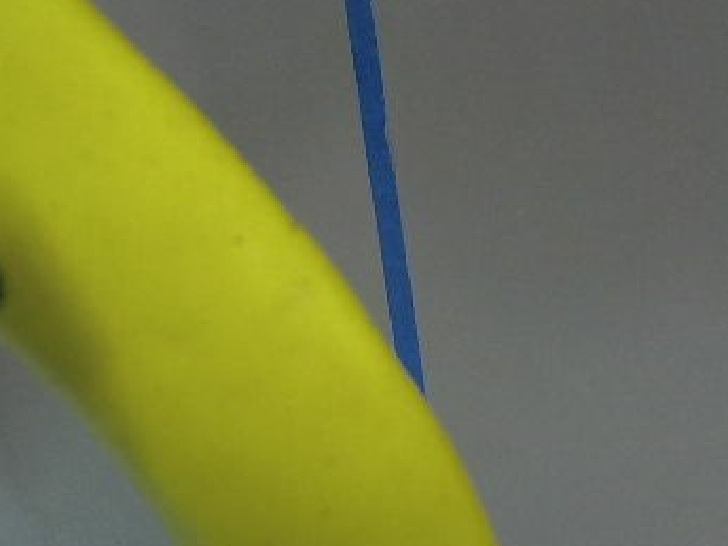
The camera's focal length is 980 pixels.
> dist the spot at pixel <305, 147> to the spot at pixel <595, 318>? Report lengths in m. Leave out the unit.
0.123
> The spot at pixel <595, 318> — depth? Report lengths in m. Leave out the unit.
0.355
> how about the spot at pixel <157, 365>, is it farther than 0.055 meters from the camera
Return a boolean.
True
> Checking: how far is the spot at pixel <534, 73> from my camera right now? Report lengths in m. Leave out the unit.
0.333
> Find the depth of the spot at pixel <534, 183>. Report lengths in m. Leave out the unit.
0.346
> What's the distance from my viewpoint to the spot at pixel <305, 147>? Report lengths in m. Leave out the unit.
0.368
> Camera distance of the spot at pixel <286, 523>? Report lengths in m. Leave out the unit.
0.098
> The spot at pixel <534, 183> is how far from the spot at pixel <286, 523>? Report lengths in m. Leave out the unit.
0.262
